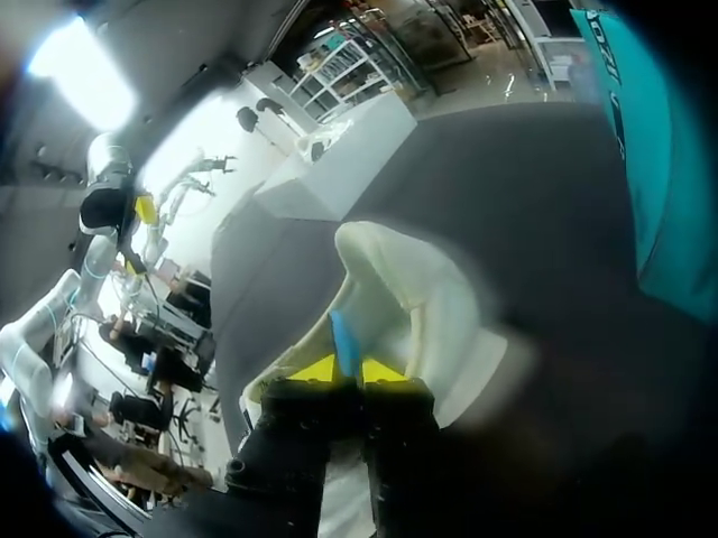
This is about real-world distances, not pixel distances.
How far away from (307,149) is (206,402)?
2696 millimetres

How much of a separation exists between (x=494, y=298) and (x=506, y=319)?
0.067 feet

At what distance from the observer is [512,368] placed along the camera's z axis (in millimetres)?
118

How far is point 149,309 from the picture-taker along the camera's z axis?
54.96 inches

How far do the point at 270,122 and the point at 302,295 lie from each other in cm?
480.3

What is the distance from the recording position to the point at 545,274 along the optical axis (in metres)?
0.131

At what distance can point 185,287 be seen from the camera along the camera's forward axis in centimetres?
338.1

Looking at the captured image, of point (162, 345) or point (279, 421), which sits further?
point (162, 345)

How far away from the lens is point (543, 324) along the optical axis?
0.117m

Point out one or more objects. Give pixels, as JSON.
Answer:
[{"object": "insole", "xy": [344, 341]}]

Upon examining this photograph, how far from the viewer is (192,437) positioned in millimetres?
1803

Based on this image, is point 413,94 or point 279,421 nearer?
point 279,421

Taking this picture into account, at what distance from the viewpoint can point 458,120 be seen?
328 millimetres

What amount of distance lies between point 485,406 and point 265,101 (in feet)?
16.968

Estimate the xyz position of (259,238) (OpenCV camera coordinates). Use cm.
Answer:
(-28.2, -10.3, 68.4)

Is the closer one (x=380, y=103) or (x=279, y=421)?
(x=279, y=421)

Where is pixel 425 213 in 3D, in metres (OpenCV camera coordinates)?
(0.085, -0.067, 0.256)

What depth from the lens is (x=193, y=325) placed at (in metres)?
1.720
